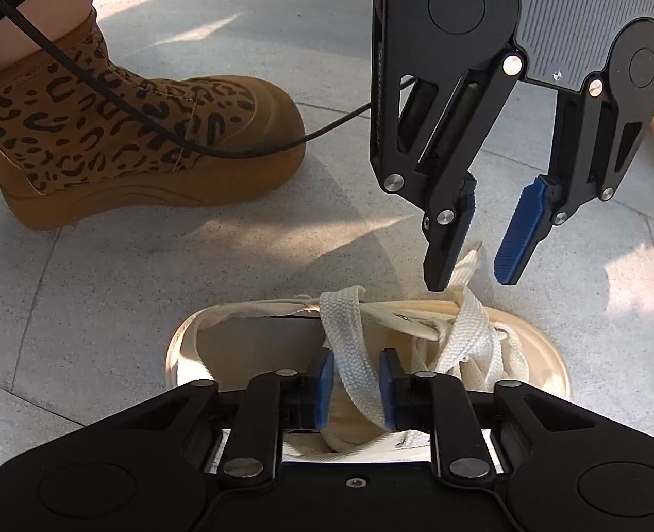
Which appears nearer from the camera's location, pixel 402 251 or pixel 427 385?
pixel 427 385

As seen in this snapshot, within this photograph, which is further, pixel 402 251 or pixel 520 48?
pixel 402 251

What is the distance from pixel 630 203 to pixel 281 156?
414 millimetres

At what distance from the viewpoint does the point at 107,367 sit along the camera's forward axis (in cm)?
22.5

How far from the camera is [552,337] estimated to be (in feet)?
0.91

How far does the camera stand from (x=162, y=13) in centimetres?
37.8

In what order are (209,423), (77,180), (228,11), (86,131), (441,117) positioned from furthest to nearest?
(228,11) > (77,180) > (86,131) > (441,117) > (209,423)

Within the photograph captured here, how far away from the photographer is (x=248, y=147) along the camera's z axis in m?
0.25

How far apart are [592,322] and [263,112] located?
0.33 m

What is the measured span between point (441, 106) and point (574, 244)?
0.29 meters

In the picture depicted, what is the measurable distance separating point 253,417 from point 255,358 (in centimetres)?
11.7

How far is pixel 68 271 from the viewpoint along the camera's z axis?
0.25 meters

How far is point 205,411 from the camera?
0.09m

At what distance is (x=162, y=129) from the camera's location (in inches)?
8.58

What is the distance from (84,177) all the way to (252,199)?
129 millimetres

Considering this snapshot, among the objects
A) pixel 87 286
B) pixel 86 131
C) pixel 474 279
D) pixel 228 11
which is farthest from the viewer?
pixel 228 11

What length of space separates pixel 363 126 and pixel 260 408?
11.86 inches

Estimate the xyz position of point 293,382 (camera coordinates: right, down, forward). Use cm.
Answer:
(-1.0, 3.2, 10.4)

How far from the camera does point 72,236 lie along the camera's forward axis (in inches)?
10.09

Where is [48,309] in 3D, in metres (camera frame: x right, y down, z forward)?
(-0.209, 0.032, 0.232)

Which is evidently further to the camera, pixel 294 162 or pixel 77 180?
pixel 294 162

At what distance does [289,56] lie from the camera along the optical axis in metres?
0.36

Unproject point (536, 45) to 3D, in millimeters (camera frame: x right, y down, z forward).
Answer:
(67, -73, 97)
